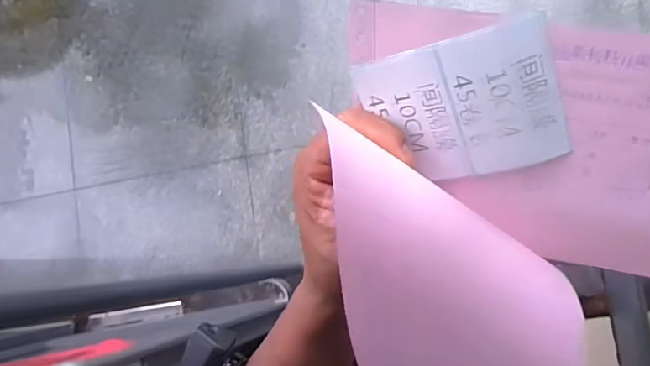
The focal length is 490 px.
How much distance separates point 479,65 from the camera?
0.735 feet

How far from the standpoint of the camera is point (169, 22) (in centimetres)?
175.0

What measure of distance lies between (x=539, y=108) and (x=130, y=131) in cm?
163.3

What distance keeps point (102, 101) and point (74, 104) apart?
0.312ft

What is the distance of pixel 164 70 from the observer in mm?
1690

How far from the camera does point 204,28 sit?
169.4cm

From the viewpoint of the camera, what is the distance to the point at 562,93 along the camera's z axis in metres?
0.218

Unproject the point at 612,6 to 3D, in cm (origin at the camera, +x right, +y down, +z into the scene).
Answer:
(80.4, -49.5, 129.5)

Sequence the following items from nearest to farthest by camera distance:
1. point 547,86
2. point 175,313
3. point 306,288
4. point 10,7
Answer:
point 547,86 < point 306,288 < point 175,313 < point 10,7

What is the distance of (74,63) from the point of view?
1787 millimetres

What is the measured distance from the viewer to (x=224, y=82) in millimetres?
1634

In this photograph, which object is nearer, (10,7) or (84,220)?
(84,220)

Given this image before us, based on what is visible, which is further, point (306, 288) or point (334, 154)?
point (306, 288)

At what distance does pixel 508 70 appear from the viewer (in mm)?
220

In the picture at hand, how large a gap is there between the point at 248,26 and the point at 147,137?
0.476 meters

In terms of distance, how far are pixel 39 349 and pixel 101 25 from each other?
1.070 m

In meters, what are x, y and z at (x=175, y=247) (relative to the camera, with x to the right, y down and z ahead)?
(-0.461, 0.206, 1.615)

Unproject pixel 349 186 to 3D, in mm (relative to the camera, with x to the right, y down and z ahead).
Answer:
(12, 2, 221)

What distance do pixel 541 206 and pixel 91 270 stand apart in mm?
1581

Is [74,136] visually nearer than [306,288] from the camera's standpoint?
No

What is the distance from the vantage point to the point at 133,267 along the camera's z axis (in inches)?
62.72

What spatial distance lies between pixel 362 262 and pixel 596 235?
14.0 cm

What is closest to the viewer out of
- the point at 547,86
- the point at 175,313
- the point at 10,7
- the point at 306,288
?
the point at 547,86
